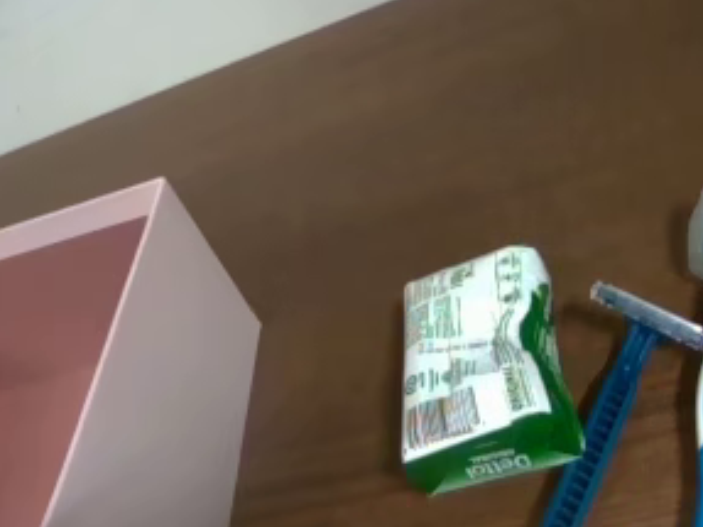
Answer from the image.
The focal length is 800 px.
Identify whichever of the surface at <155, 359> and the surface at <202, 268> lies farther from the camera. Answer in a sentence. The surface at <202, 268> is further.
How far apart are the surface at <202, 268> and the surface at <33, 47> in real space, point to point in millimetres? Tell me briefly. Best guess: 385 millimetres.
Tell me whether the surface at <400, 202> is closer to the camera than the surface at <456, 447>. No
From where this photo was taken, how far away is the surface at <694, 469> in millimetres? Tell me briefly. Approximately 253 millimetres.
